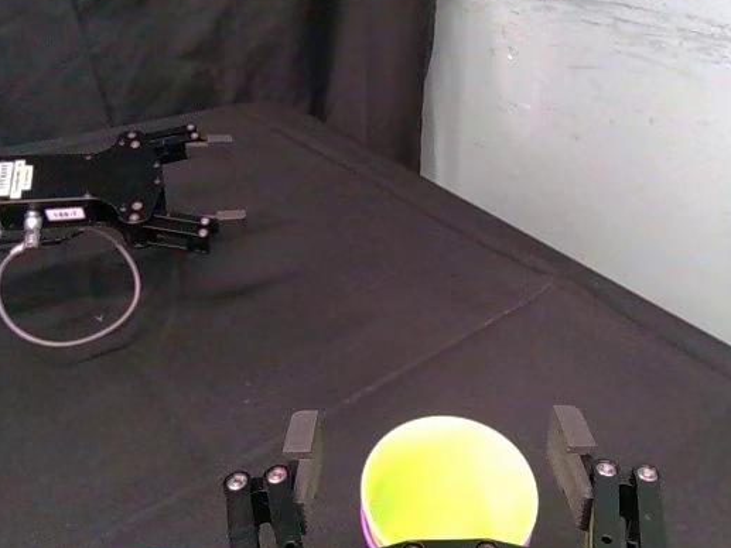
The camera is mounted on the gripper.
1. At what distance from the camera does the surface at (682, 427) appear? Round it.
about 33 centimeters
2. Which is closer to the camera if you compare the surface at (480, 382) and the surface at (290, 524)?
the surface at (290, 524)
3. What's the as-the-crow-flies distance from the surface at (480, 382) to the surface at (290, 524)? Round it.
about 24 centimeters
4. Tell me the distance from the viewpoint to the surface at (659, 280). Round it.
about 71 centimeters
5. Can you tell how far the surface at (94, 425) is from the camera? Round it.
about 35 centimeters
